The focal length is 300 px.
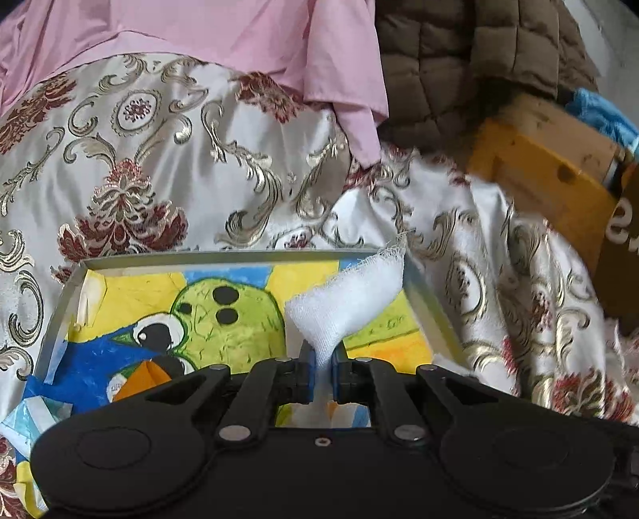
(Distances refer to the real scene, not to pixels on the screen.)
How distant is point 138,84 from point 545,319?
527 mm

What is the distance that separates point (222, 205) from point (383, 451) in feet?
0.933

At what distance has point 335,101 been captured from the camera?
0.402 metres

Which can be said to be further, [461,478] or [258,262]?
[258,262]

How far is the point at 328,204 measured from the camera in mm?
350

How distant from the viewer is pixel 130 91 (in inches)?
10.48

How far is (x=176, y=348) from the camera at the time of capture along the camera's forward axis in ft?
0.750

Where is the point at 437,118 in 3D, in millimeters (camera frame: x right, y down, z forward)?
(185, -256, 411)

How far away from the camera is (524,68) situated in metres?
0.251

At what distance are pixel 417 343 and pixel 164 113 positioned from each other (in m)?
0.366

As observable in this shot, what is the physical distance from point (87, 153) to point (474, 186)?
47.2 cm

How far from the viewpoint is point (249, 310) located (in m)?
0.267

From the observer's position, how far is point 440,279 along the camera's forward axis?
0.956 feet

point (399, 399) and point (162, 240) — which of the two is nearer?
point (399, 399)

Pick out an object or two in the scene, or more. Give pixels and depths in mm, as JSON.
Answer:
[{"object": "soft white cloth", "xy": [348, 296], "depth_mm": 144}, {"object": "shallow grey-rimmed tray", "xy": [208, 256], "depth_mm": 279}]

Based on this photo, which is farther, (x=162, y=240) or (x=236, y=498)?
(x=162, y=240)

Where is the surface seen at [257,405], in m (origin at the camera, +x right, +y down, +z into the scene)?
(-0.017, 0.034, 0.072)

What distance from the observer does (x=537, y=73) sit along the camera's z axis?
0.245 meters
